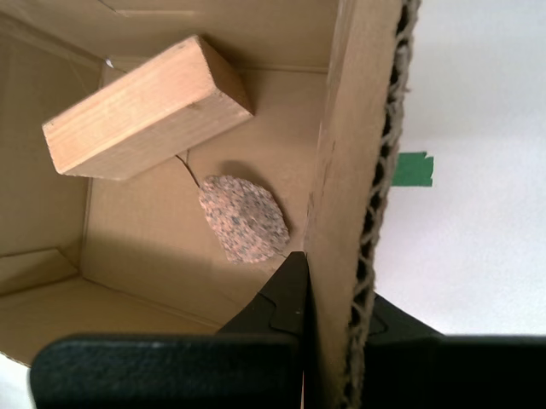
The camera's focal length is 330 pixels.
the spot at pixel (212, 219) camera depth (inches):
10.5
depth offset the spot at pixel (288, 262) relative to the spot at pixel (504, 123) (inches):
-5.0
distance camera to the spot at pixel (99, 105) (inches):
9.4
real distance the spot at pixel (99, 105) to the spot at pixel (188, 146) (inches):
3.0
